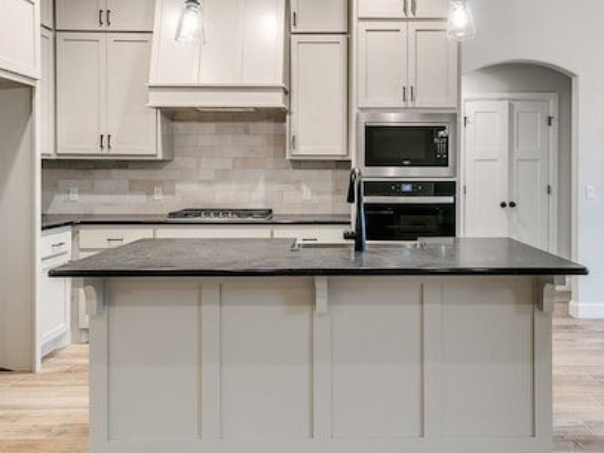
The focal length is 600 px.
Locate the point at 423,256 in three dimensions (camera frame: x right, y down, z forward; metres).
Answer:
(0.50, 0.12, 2.48)

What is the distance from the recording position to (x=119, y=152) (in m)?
4.64

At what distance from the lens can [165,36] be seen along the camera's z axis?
4436 millimetres

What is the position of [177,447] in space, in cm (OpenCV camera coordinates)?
(-50, 88, 246)

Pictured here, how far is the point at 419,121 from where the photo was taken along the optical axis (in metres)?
4.23

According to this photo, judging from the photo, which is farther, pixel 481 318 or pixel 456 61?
pixel 456 61

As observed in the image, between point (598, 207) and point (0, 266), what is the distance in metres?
4.53

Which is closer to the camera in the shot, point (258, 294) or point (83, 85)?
point (258, 294)

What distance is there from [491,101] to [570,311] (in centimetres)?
241

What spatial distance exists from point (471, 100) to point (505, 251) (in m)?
4.21

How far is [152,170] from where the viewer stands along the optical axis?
16.4 feet

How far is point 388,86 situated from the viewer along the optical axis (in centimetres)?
424

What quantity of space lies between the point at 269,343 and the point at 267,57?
2633 millimetres

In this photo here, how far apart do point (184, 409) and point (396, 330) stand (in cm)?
90

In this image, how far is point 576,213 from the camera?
5016 millimetres

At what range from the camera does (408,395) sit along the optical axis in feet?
8.04

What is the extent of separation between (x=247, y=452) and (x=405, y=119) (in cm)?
261

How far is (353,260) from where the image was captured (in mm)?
2369

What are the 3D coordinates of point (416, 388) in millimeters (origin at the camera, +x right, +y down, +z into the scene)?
(460, 648, 2450)

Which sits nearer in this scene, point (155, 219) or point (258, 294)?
point (258, 294)

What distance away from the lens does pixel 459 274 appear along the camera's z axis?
7.16 feet
